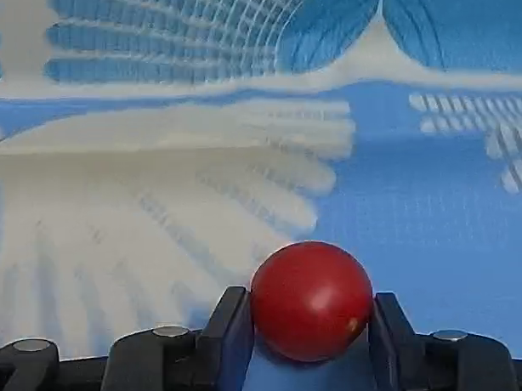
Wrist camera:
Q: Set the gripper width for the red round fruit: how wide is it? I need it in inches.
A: 1 inch
